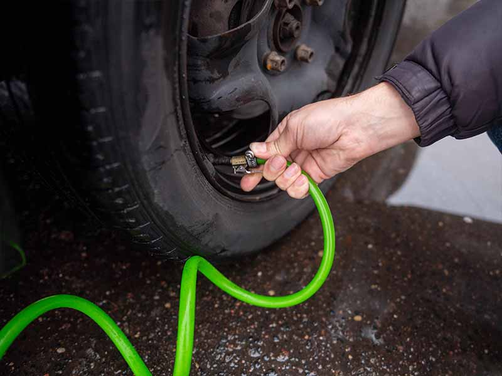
<question>How much distance separates the camera from the quilted jacket cuff? Answer in a sentence.</question>
<answer>The z-distance from the camera to the quilted jacket cuff is 71.5 centimeters.</answer>
<question>distance camera the air hose nozzle
Answer in a sentence.</question>
<answer>The distance between the camera and the air hose nozzle comes out to 76.5 centimeters.</answer>
<question>Judging by depth only, is the spot at 383,259 nearer to the viewer than the spot at 34,140? Write 1 for yes and 0 for no.</question>
<answer>0</answer>
<question>Check whether the distance from the camera to the spot at 192,205 exceeds 29 centimeters. Write 1 for yes and 0 for no.</question>
<answer>1</answer>
<question>Say how far the spot at 34,140 is from the quilted jacket cuff at pixel 423,100. Answer in a sentence.</question>
<answer>Between the spot at 34,140 and the quilted jacket cuff at pixel 423,100, the distance is 40.3 centimeters.</answer>
